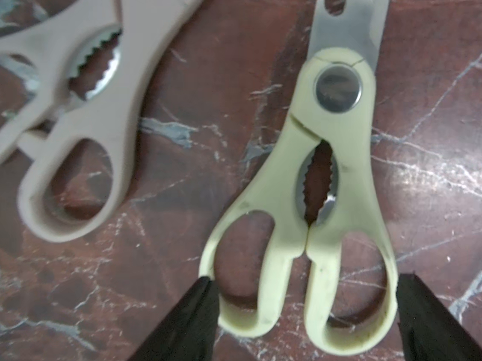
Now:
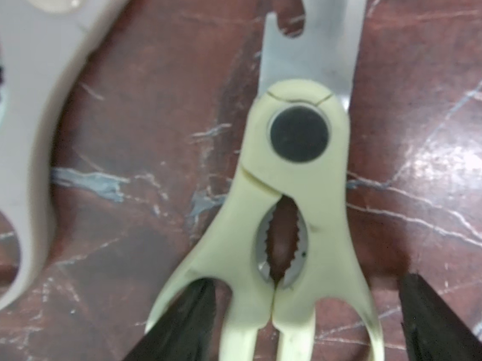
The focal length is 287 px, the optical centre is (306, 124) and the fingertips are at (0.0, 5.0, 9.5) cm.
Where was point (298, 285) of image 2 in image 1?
[330, 219]
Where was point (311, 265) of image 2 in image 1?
[341, 201]
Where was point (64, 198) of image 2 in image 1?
[145, 144]
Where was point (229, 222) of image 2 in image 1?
[278, 163]
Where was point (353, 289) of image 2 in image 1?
[375, 224]
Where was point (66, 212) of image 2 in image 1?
[145, 155]
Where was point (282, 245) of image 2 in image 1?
[317, 188]
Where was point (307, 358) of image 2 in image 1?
[333, 290]
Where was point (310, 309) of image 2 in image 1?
[338, 241]
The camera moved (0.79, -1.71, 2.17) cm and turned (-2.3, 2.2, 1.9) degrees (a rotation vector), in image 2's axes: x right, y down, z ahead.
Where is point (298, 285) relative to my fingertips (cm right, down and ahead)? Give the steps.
Match in image 1: (330, 219)
Lens distortion: small
Without the rotation = (330, 219) rotated by (2.3, -2.2, -1.9) degrees = (322, 205)
Shift in y = 205 - 285 = -80 px
Pixels from centre = 205 - 124 = 81 px
Depth = (focal length * move down - pixels from centre * move ahead) / shift = (287 * (-1.71) - 81 * 2.17) / (-80) = (-490.77 - 175.77) / (-80) = -666.54 / (-80) = 8.3 cm
Right of the camera ~ -0.2 cm
Down from the camera ~ 4.4 cm
Offset = (right, down, depth) - fingertips = (-0.2, 4.4, 8.3) - (0.0, 5.0, 9.5) = (-0.2, -0.6, -1.2) cm
Between the fingers? maybe
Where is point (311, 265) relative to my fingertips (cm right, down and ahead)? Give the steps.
Match in image 1: (341, 201)
Lens distortion: small
Without the rotation = (341, 201) rotated by (2.3, -2.2, -1.9) degrees = (332, 187)
Shift in y = 187 - 265 = -78 px
Pixels from centre = 187 - 124 = 63 px
Depth = (focal length * move down - pixels from centre * move ahead) / shift = (287 * (-1.71) - 63 * 2.17) / (-78) = (-490.77 - 136.71) / (-78) = -627.48 / (-78) = 8.0 cm
Right of the camera ~ 0.1 cm
Down from the camera ~ 3.7 cm
Offset = (right, down, depth) - fingertips = (0.1, 3.7, 8.0) - (0.0, 5.0, 9.5) = (0.1, -1.3, -1.5) cm
Between the fingers? no
